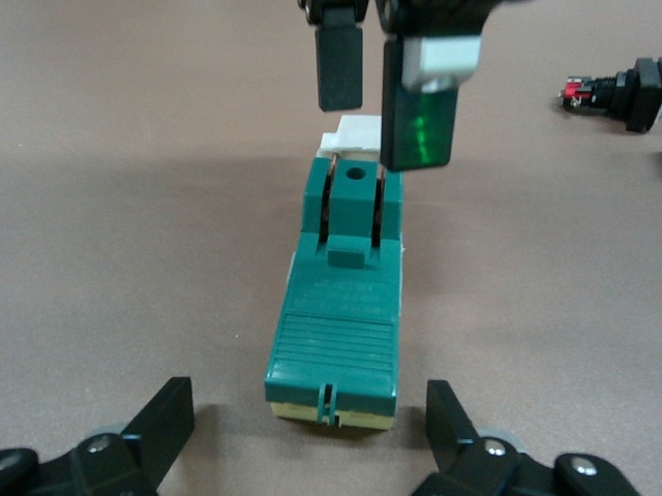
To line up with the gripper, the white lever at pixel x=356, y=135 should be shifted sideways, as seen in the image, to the left.
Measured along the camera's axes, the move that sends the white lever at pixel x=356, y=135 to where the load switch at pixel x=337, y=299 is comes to 0.9 cm left, 7.3 cm down and 4.1 cm back.
